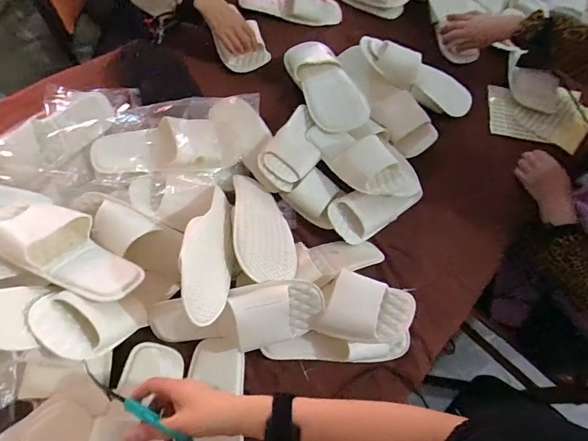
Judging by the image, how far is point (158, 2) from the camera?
1032mm

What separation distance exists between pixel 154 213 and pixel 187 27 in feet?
1.785

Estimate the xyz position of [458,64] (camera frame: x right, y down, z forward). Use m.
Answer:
(0.449, -0.427, 1.141)

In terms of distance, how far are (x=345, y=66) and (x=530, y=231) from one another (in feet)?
1.821

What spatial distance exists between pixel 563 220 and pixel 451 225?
0.671ft

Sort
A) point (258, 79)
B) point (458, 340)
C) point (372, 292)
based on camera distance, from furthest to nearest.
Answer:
point (458, 340) → point (258, 79) → point (372, 292)

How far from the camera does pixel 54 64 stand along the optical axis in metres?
1.350

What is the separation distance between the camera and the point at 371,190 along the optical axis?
29.24 inches

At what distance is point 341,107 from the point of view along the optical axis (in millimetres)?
844

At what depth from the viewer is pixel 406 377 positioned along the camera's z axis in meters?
0.657

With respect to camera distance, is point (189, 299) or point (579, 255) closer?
point (189, 299)

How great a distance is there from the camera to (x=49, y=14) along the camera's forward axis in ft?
4.171

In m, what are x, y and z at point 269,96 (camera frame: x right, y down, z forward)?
(-0.061, -0.297, 0.968)

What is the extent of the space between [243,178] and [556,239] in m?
0.639

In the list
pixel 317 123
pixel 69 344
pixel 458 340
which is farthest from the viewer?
pixel 458 340

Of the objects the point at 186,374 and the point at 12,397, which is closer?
the point at 12,397

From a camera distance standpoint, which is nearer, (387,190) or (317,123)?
(387,190)

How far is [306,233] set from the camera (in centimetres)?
76.9

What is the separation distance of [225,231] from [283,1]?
0.755 m

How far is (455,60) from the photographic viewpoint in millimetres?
1131

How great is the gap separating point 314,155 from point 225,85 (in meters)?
0.353

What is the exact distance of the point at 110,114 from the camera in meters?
0.751

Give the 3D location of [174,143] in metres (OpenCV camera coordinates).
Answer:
(-0.219, -0.140, 0.722)
